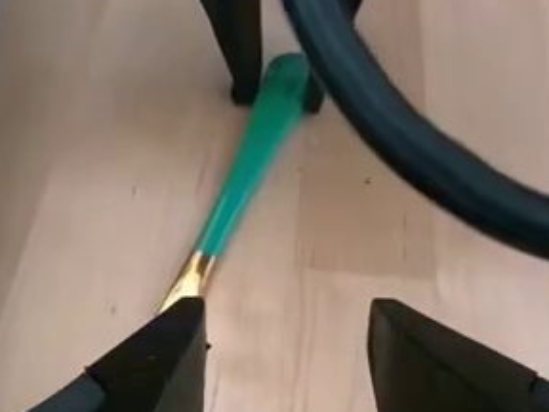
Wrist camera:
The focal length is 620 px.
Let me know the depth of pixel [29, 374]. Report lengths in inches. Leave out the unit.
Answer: 7.4
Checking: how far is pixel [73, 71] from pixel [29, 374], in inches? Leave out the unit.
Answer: 5.3
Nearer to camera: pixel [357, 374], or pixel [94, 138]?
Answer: pixel [357, 374]
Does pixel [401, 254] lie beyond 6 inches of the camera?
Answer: Yes.
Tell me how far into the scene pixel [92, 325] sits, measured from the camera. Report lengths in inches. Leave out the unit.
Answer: 7.8
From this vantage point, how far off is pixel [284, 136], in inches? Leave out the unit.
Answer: 9.6
